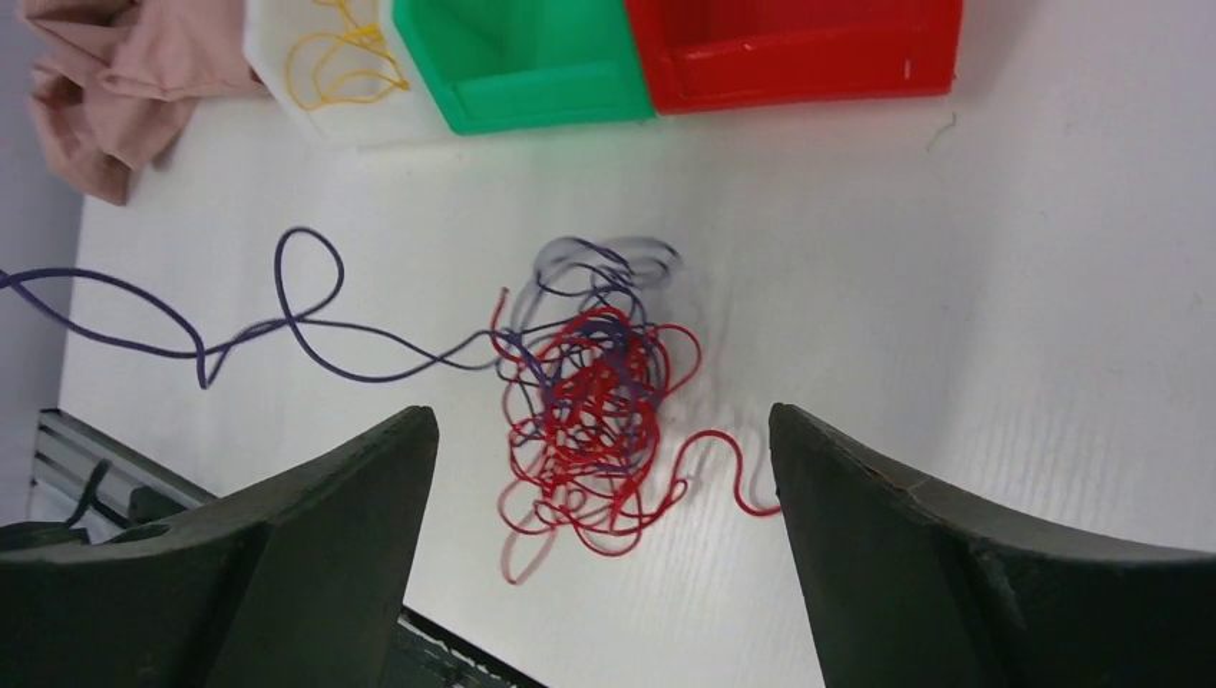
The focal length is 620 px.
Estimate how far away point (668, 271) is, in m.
0.307
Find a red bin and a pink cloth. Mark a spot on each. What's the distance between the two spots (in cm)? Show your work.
Red bin: pixel (736, 53), depth ~ 24.8 cm
Pink cloth: pixel (145, 56), depth ~ 48.0 cm
Gap in the image plane ~ 42.6 cm
Depth gap = 48.0 - 24.8 = 23.2 cm
Distance = sqrt(gap in the image plane**2 + depth gap**2) = sqrt(42.6**2 + 23.2**2) = 48.5 cm
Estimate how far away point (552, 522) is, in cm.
33.5
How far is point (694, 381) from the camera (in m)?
0.300
